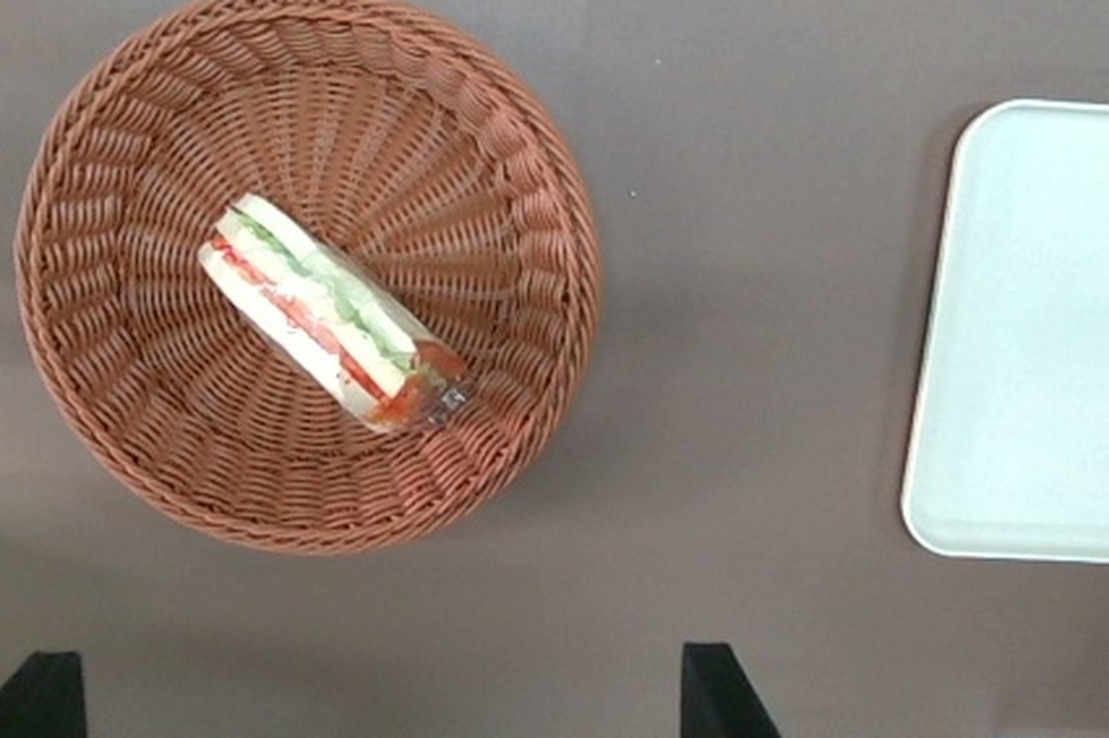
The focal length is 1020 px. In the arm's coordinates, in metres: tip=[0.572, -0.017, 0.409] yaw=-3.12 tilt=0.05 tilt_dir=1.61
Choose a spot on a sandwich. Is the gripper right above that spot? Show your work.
Sandwich: pixel (290, 282)
Going straight down, the gripper lands at: (424, 234)
Error right in the picture ≈ -0.063 m
Error up in the picture ≈ -0.014 m
Picture right, in the arm's axes = (cos(yaw), sin(yaw)) = (cos(-3.12), sin(-3.12)) = (-1.000, -0.022)
Picture up, in the arm's axes = (-sin(yaw), cos(yaw)) = (0.022, -1.000)
Move = error right × picture right + error up × picture up = -0.063 × (-1.000, -0.022) + (-0.014) × (0.022, -1.000) = (0.063, 0.015) m
Target = tip + move = (0.572, -0.017) + (0.063, 0.015) = (0.635, -0.002) m
Distance to move = √(0.063² + 0.015²) = 0.065 m
Lined up (within 0.02 m)? 0.065 ≥ 0.02, so no
